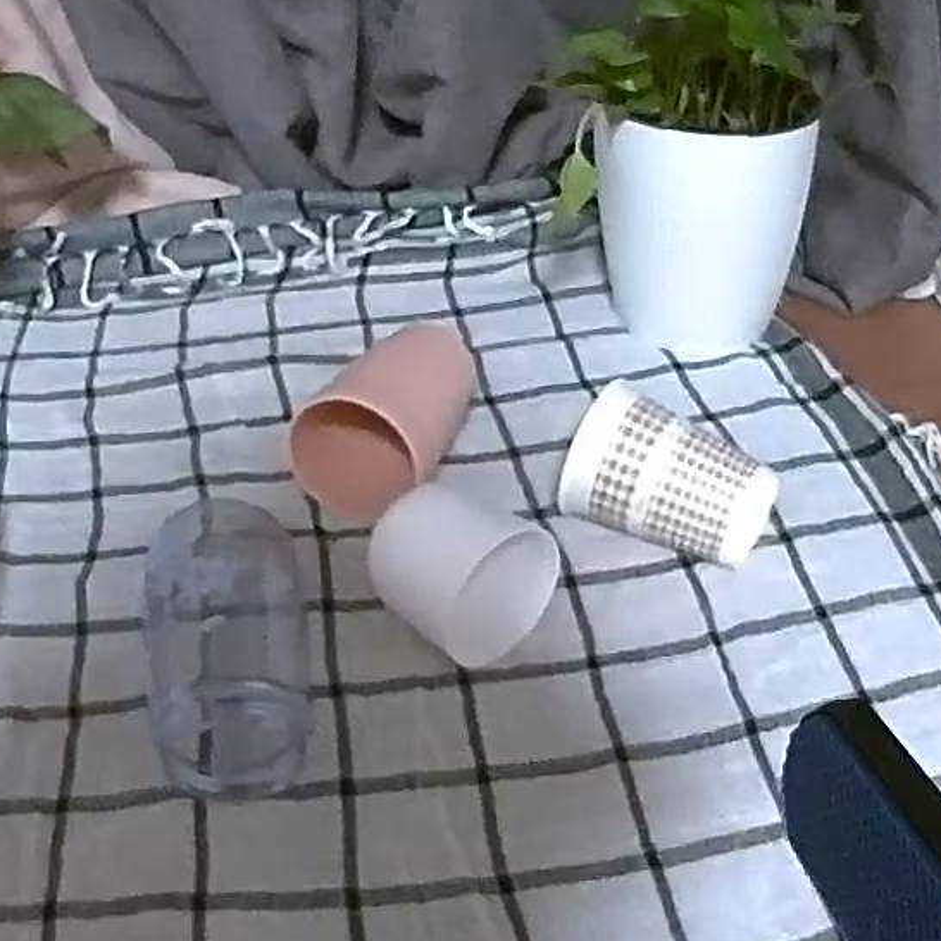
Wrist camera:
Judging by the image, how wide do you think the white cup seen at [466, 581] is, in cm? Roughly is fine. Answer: 9 centimetres.
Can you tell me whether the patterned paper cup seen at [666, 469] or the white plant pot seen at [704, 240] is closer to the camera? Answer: The patterned paper cup.
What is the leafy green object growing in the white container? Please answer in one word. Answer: Plant
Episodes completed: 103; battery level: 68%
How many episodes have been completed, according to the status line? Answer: According to the status line, 103 episodes have been completed.
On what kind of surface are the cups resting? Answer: The cups are resting on a white cloth with a dark checked pattern.
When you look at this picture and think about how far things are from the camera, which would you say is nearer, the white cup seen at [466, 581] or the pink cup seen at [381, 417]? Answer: The white cup.
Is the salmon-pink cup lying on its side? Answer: Yes, the salmon-pink cup is lying on its side.
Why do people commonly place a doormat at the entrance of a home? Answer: People commonly place a doormat at the entrance so that dirt and moisture can be wiped from shoes.
